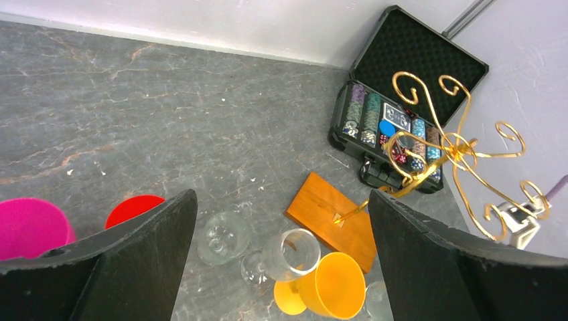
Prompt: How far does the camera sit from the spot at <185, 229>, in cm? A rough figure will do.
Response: 13 cm

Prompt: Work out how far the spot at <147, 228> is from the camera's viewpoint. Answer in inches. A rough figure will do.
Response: 4 in

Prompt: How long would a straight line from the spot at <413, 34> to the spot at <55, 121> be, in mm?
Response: 817 mm

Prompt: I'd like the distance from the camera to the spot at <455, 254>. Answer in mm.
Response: 74 mm

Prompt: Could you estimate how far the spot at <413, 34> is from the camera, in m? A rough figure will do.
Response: 0.75 m

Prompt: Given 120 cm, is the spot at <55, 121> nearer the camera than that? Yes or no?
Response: yes

